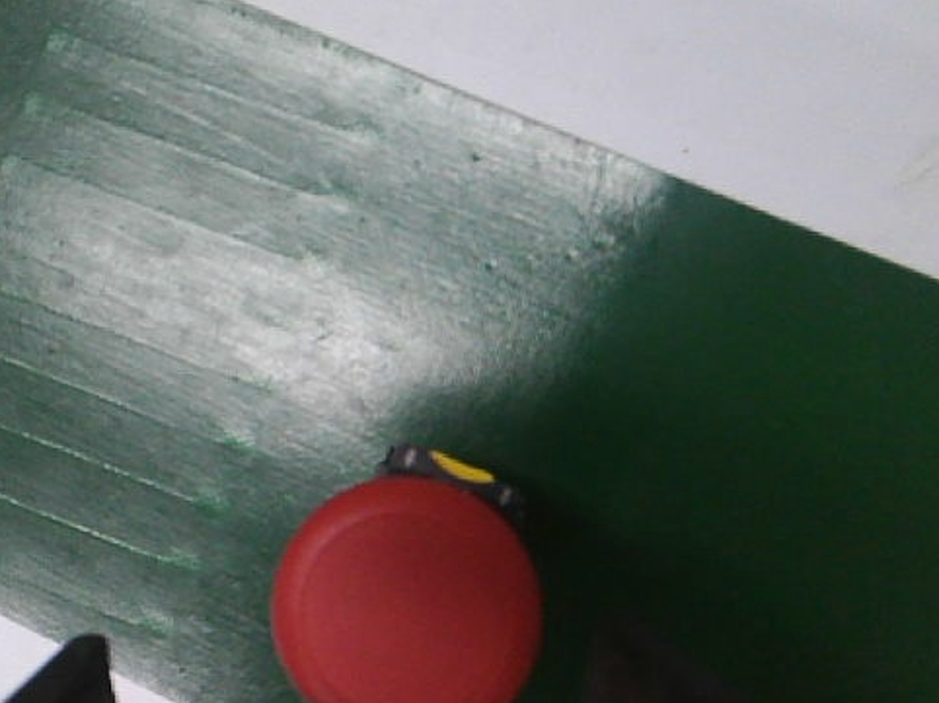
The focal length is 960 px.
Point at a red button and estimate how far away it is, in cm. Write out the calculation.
Pixel: (408, 622)
Endpoints: (273, 613), (540, 613)
Size in pixels = 540 - 273 = 267 px
Physical size ≈ 3.8 cm
Distance = focal length · physical size / size in pixels = 960 · 3.8 / 267 = 13.7 cm
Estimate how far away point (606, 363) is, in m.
0.202
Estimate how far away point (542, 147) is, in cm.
20.3
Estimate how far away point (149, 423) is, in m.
0.216
